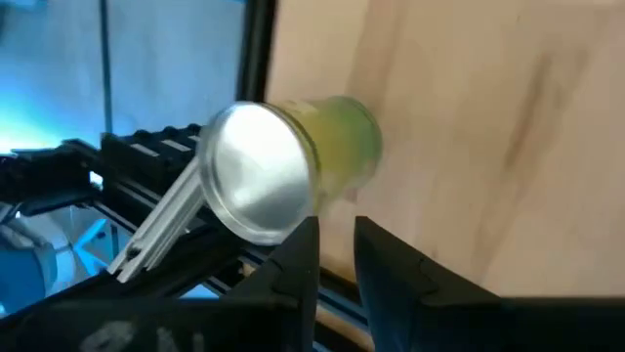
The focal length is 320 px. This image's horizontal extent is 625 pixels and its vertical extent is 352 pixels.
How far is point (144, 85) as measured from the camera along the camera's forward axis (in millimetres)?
1568

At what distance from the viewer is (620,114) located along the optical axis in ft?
0.489

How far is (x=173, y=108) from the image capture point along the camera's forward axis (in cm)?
148.2

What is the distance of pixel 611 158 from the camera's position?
0.506 feet

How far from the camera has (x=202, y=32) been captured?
1265 mm

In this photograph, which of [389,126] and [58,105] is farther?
[58,105]

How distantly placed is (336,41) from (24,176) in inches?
14.39

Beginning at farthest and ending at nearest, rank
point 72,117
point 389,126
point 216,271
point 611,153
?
point 72,117, point 216,271, point 389,126, point 611,153

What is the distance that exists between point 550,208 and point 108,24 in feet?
6.619

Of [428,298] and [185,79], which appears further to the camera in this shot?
[185,79]

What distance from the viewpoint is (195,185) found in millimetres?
243

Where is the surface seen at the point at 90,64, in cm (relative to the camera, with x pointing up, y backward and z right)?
(62.8, -178.2, -125.3)

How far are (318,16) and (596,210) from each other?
19.7cm

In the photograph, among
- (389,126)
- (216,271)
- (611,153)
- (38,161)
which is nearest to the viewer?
(611,153)

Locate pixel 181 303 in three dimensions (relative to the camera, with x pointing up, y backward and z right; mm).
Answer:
(-14, -35, -14)

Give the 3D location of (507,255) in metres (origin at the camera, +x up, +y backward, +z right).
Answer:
(-0.048, -0.188, 0.117)

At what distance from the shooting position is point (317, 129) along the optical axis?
0.482ft

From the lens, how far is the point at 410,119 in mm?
199

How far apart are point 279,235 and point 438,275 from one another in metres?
0.089

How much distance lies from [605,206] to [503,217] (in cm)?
4.6

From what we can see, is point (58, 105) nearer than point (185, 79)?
No

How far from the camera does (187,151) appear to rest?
40.2 centimetres

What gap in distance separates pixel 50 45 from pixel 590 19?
8.658 feet
